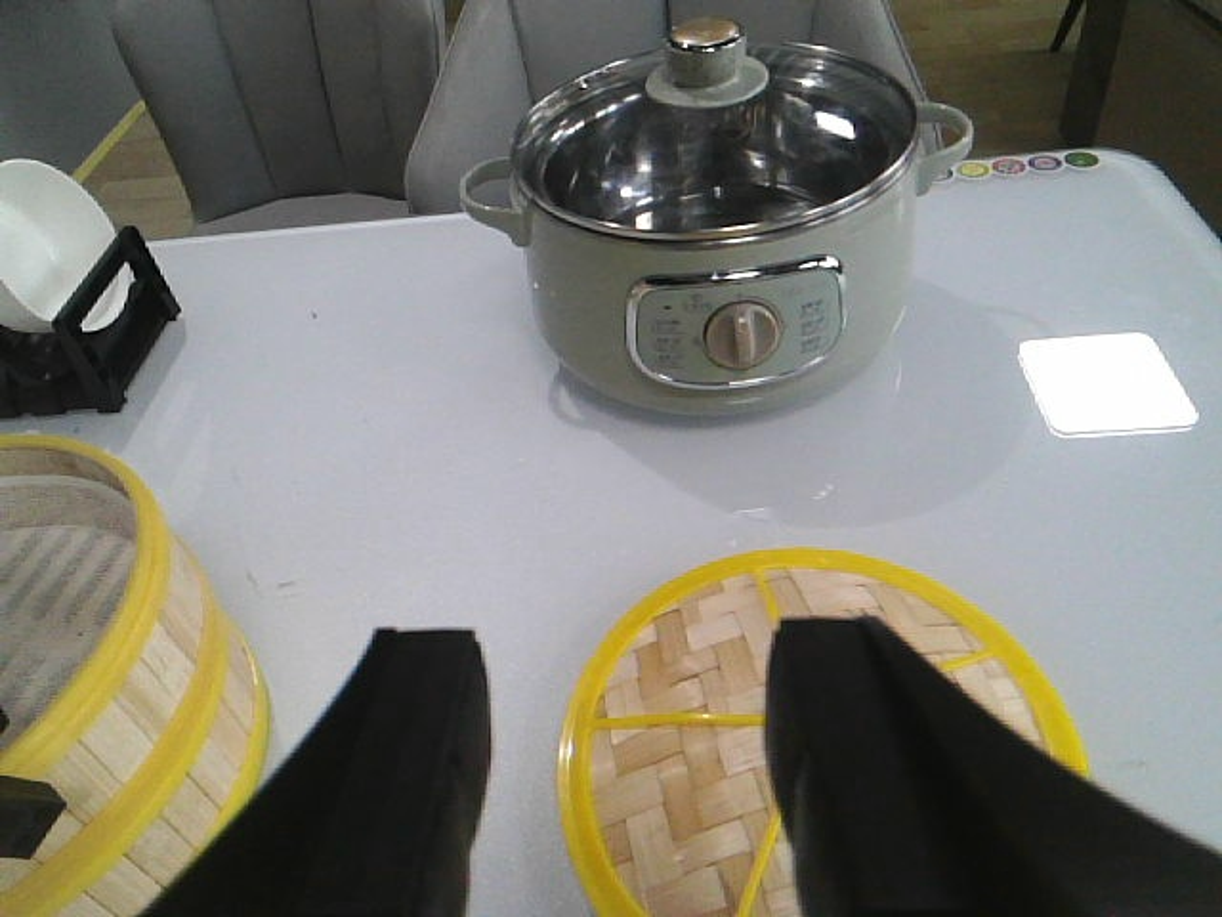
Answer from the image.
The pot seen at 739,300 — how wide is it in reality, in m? ~0.252 meters
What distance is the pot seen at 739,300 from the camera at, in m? ~0.494 meters
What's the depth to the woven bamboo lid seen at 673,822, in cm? ~37.9 centimeters
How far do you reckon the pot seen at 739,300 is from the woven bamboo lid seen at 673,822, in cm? ~25.7 centimeters
